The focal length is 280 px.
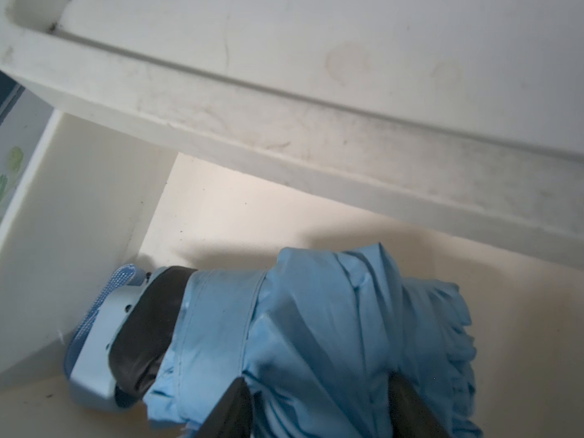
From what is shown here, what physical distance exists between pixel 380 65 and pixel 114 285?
163 mm

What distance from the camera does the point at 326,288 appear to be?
9.2 centimetres

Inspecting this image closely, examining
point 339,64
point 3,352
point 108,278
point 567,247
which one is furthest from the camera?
point 108,278

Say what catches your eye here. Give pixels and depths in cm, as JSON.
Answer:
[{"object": "drawer", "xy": [40, 250], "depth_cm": 12.6}, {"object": "blue umbrella", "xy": [317, 335], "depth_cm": 8.7}]

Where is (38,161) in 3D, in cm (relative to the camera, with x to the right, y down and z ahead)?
(-10.1, -2.1, 11.8)

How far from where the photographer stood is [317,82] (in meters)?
0.09

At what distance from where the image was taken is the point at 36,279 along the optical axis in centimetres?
12.7

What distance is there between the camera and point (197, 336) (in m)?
0.10

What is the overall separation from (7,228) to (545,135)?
18.4cm

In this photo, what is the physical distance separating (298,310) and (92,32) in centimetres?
12.2

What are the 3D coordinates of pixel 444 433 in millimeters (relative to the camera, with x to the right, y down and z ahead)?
(38, 49, 64)

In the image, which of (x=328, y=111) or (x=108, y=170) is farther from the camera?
(x=108, y=170)

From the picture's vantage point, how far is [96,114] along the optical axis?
3.98 inches

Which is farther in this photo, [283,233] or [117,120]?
[283,233]

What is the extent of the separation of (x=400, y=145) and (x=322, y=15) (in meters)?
0.05

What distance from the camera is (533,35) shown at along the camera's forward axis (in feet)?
0.26

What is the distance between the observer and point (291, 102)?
7.9cm

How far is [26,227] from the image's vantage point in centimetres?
11.9
